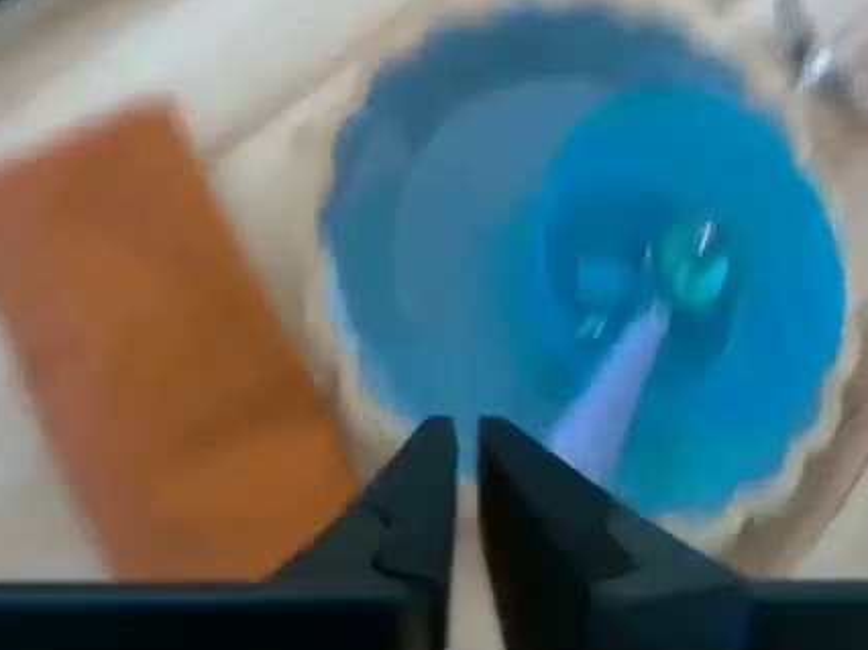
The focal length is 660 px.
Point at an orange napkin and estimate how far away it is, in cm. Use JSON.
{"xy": [188, 420], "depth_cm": 20.1}
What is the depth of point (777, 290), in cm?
27.5
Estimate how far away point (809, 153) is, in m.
0.306
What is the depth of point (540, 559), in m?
0.072
